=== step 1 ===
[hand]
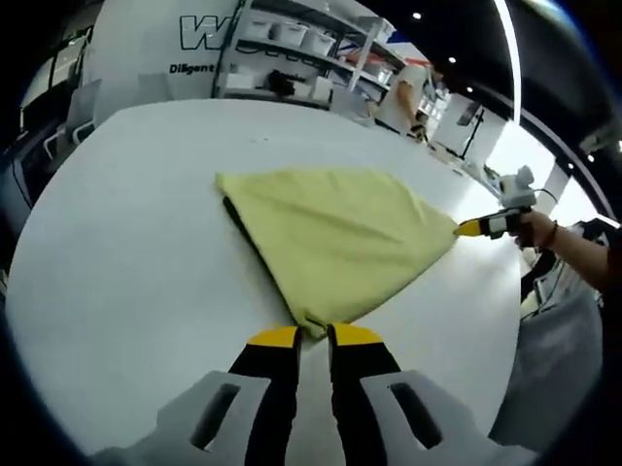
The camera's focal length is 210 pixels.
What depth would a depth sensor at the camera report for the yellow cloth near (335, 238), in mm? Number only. 196
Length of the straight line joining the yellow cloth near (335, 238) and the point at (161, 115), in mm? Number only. 621
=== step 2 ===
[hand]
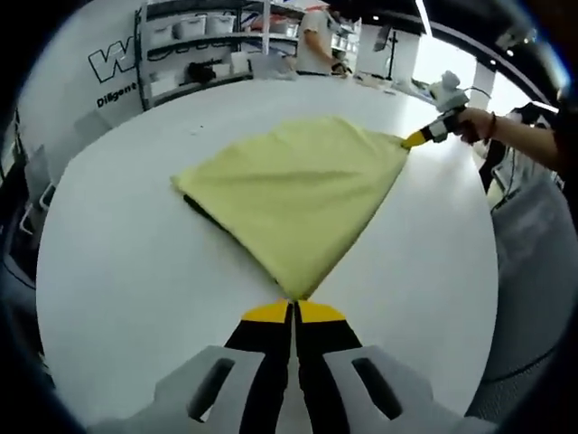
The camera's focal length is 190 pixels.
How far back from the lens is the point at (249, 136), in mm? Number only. 312
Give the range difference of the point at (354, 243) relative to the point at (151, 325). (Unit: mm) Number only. 65
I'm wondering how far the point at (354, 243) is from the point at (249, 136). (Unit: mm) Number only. 258
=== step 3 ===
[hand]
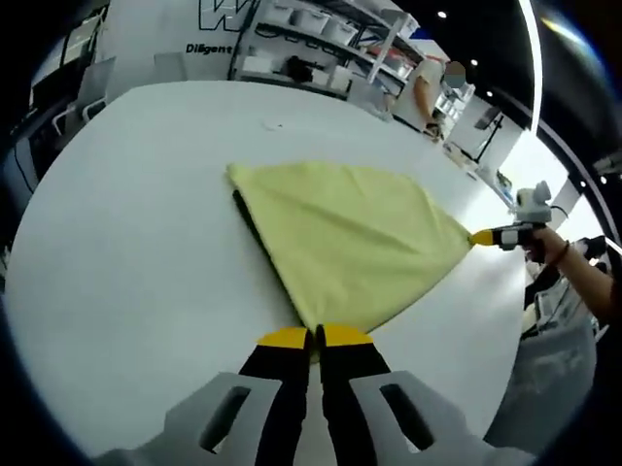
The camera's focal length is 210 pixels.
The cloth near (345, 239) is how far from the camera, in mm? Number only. 190
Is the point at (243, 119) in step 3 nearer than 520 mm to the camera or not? yep
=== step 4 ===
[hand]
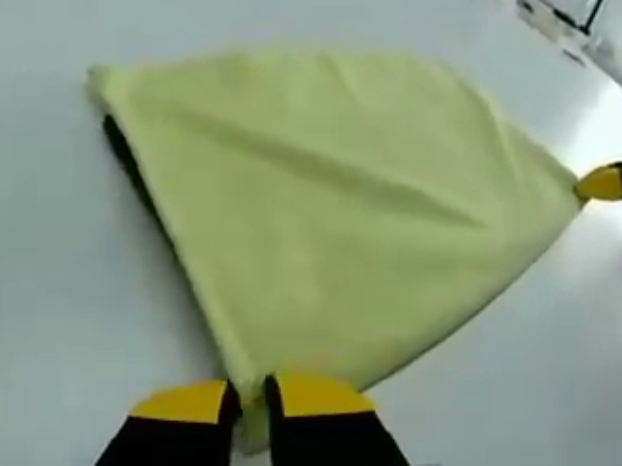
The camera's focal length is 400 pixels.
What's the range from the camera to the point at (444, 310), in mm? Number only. 183
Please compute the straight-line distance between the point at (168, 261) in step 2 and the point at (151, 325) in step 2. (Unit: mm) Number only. 62
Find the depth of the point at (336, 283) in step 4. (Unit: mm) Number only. 167
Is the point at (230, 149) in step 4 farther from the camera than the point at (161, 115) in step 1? nope
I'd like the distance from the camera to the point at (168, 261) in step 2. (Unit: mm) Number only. 143
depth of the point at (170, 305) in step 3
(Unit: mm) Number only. 108
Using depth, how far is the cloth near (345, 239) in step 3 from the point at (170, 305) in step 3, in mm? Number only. 156
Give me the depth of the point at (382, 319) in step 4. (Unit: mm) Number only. 164
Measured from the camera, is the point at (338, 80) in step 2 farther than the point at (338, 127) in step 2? yep
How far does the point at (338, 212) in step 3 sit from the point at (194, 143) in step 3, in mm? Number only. 226
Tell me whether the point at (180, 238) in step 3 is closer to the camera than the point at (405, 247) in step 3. yep
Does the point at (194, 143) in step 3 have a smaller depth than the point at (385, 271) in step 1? nope
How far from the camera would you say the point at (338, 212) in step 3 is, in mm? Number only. 211
